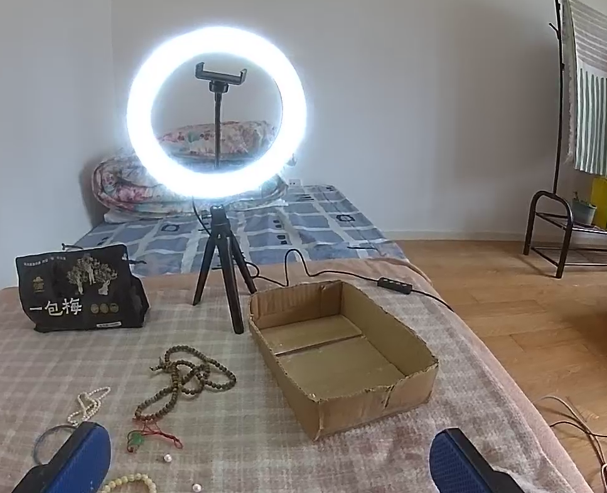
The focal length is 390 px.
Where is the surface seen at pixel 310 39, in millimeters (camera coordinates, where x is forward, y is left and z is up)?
(1692, -55, 1014)

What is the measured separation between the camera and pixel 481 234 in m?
2.132

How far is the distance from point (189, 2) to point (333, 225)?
4.332 feet

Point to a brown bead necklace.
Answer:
(189,379)

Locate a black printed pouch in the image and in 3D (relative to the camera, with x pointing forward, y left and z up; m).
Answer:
[79, 288], at (0.580, 0.382, -0.061)

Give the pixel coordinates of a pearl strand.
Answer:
(90, 402)

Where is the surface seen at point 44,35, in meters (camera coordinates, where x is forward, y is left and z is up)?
(0.908, 0.791, 0.736)

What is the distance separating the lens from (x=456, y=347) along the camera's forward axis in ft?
1.771

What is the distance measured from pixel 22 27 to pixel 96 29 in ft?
2.150

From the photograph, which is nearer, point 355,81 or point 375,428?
point 375,428

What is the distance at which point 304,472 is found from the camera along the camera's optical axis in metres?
0.337

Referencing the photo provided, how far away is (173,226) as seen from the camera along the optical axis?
124.6 centimetres

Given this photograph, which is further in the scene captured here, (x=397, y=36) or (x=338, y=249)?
(x=397, y=36)

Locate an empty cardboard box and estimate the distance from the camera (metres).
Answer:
(343, 357), 0.517 metres

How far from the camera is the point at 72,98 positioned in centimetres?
116.1

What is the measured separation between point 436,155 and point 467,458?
81.41 inches

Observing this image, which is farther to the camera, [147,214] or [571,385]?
[147,214]

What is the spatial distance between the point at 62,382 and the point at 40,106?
0.932m

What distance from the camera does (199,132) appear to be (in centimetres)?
132.9

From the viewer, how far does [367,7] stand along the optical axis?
1.655 m

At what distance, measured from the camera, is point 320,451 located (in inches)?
14.35

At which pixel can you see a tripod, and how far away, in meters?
[220, 238], 0.615 meters
